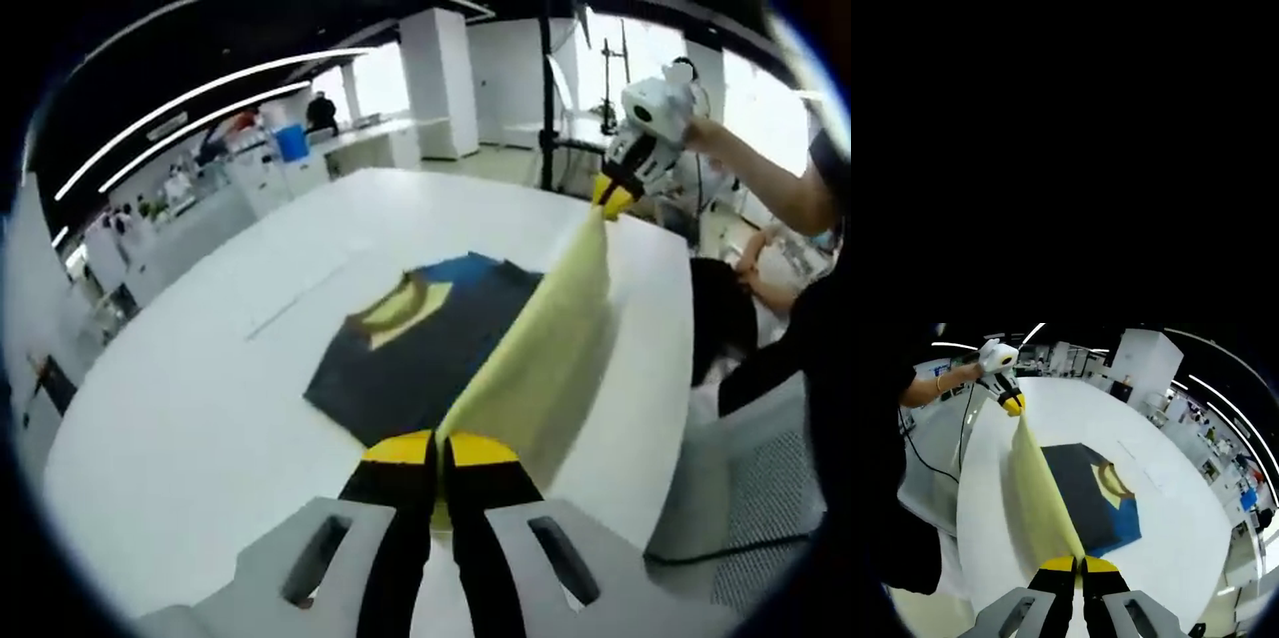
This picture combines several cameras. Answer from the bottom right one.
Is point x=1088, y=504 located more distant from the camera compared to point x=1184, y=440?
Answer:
no
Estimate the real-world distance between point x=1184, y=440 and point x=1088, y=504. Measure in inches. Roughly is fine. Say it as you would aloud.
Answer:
forty inches
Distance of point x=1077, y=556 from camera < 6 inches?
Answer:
yes
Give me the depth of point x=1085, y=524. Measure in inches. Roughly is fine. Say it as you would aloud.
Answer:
eleven inches
